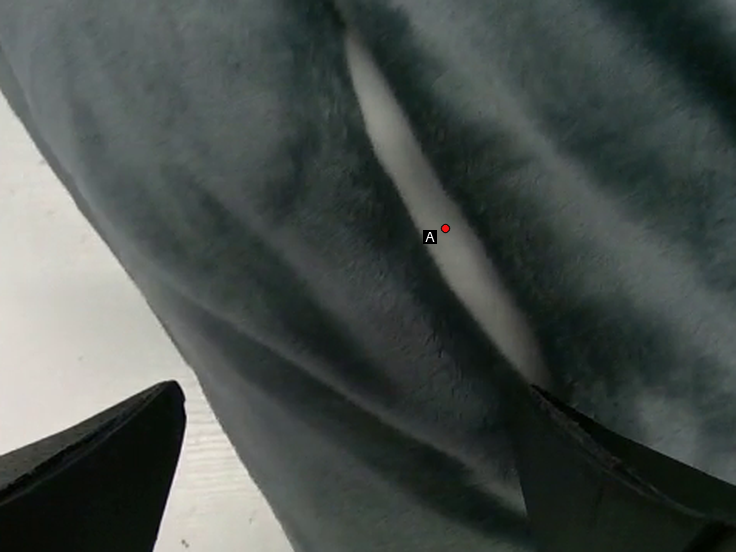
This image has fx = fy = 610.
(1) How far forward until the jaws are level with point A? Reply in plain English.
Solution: 32 mm or so.
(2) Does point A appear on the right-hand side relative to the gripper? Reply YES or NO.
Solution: YES
